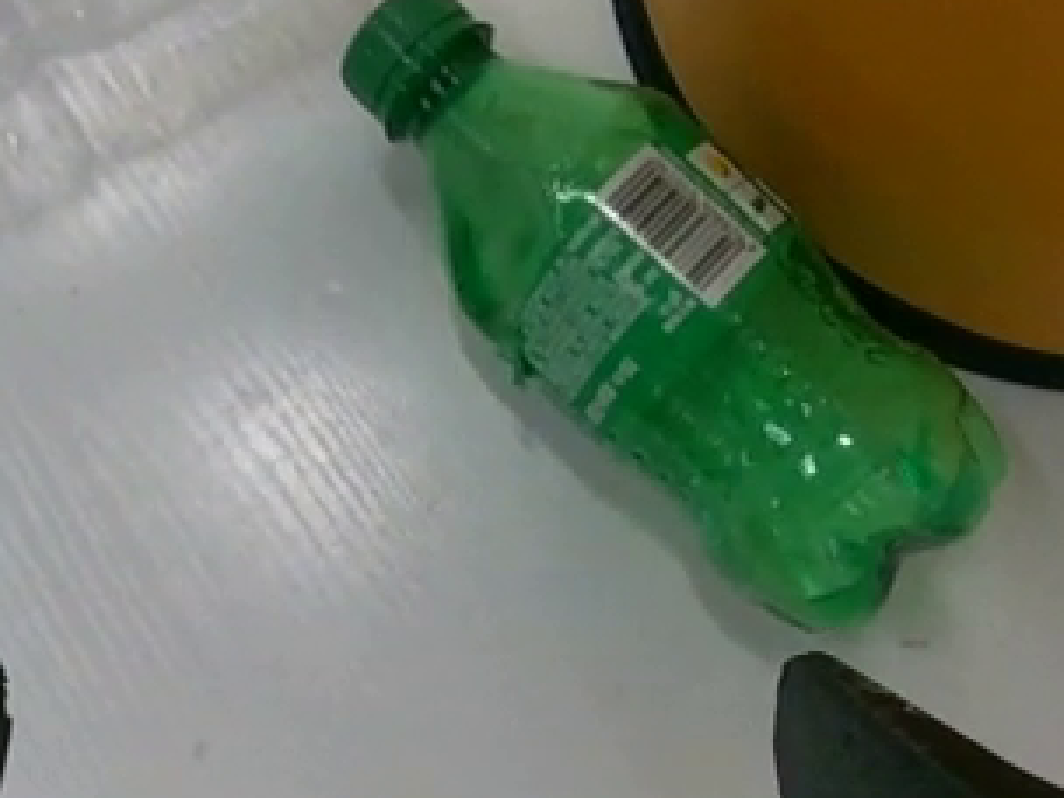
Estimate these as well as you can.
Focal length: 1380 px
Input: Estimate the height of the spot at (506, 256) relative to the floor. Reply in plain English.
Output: It's 4.0 centimetres up.
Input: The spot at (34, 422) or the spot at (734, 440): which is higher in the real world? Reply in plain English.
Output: The spot at (734, 440) is higher.
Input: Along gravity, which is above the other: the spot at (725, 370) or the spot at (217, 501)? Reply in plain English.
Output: It's the spot at (725, 370).
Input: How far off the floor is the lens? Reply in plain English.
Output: The camera is at 30.8 centimetres.
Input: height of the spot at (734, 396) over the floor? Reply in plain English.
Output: Its height is 5.2 centimetres.
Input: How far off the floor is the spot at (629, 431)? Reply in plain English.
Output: Its height is 4.0 centimetres.
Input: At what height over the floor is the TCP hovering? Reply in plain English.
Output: I'd estimate 15.8 centimetres.
